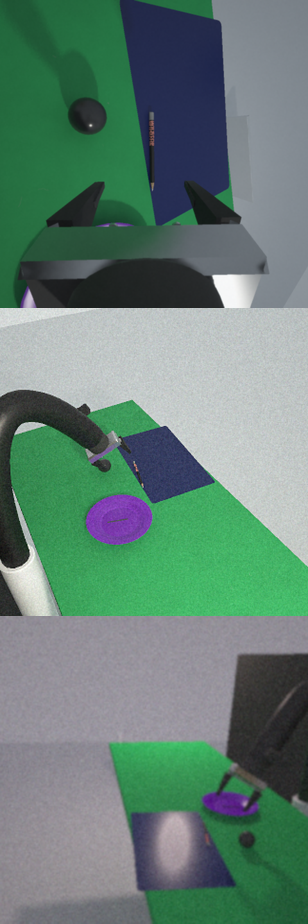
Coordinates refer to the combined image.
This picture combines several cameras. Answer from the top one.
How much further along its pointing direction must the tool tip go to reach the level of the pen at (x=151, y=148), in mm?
102
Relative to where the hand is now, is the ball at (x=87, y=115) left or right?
left
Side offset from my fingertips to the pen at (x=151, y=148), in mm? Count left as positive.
-12
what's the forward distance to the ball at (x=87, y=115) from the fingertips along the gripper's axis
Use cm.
3.3
